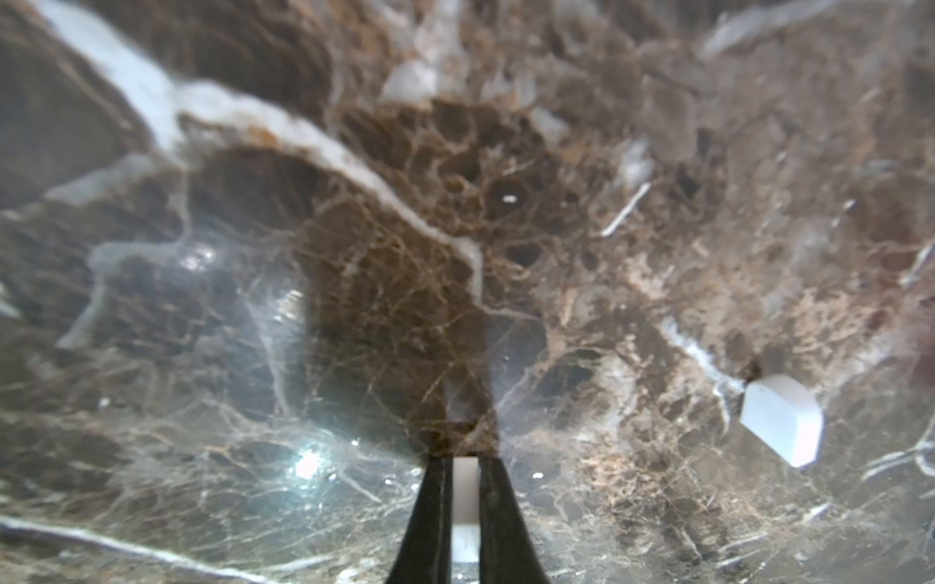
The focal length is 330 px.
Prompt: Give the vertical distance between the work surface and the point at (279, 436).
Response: 0.0 centimeters

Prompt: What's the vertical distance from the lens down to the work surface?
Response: 6.2 centimeters

